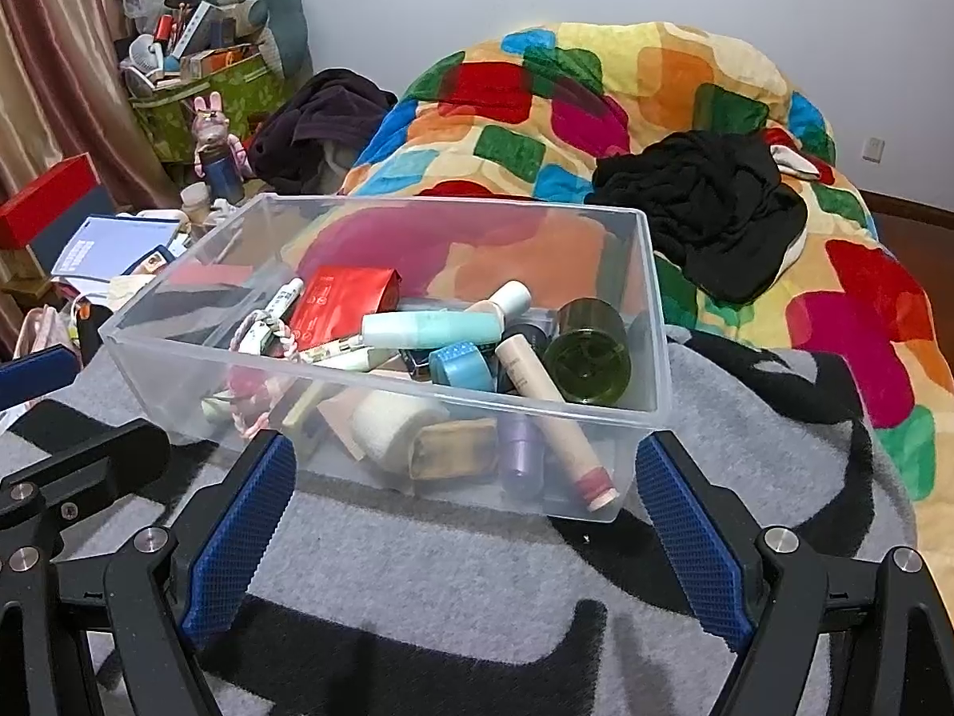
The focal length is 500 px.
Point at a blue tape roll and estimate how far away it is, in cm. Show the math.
Location: (458, 364)
Edge pixels: (429, 367), (488, 367)
Apparent size = 488 - 429 = 59 px
Real size ≈ 2.8 cm
Depth = focal length * real size / apparent size = 500 * 2.8 / 59 = 23.7 cm
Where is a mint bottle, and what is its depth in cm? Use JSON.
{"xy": [426, 328], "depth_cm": 24.7}
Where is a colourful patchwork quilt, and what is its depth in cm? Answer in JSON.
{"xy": [632, 97], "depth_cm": 74.7}
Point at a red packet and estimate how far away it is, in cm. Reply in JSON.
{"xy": [343, 299], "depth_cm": 29.7}
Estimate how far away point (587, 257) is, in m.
0.289
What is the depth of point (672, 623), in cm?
14.9
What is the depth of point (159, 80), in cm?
147.0
